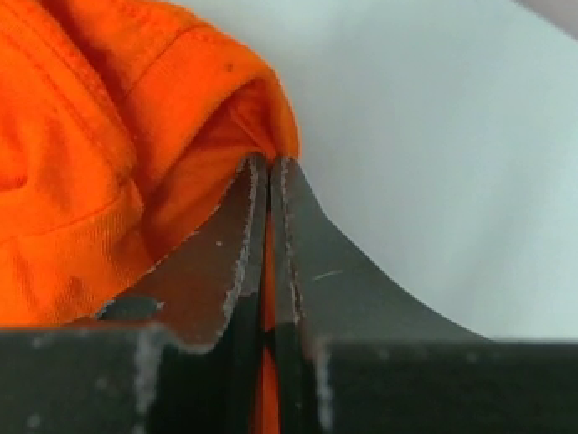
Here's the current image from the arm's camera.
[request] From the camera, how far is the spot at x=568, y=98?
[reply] 21.6 centimetres.
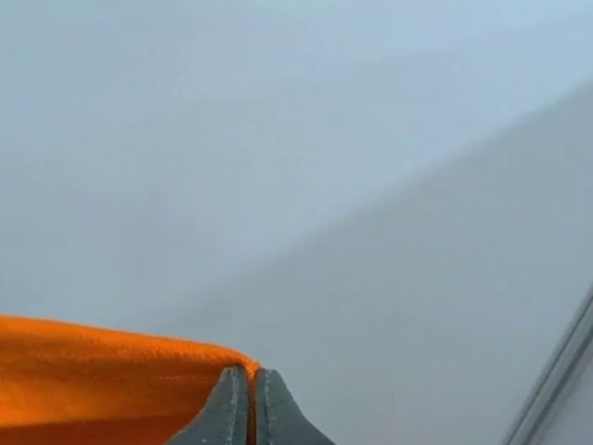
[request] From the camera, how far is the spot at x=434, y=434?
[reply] 94.4 centimetres.
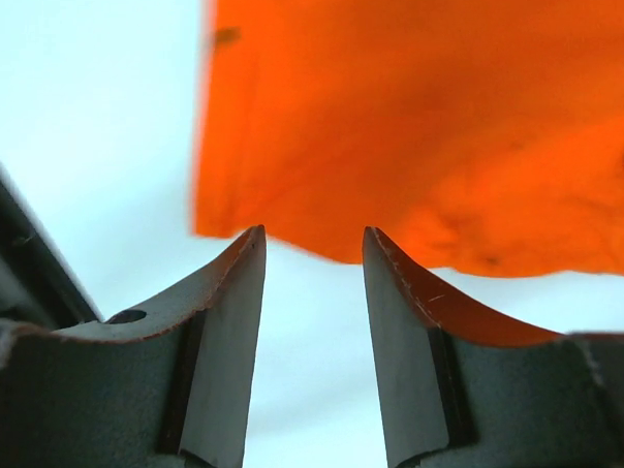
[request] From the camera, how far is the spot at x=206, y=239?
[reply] 23.7 centimetres.
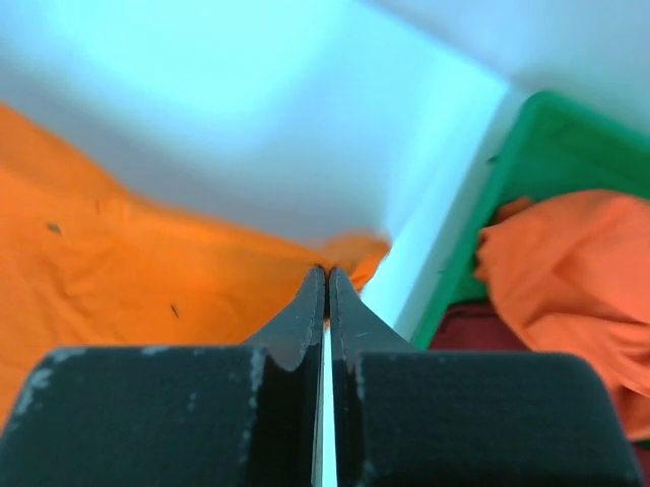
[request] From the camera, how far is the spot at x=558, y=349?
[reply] 35.5 centimetres.
